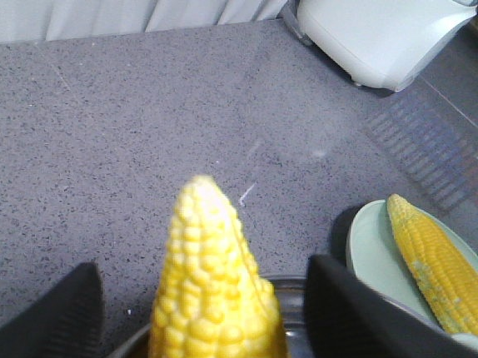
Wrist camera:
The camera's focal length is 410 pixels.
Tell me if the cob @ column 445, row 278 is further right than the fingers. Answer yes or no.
yes
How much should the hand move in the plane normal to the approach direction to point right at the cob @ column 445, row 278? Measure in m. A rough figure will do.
Right 0.22 m; down 0.15 m.
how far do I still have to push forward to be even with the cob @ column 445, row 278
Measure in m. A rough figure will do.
Approx. 0.21 m.
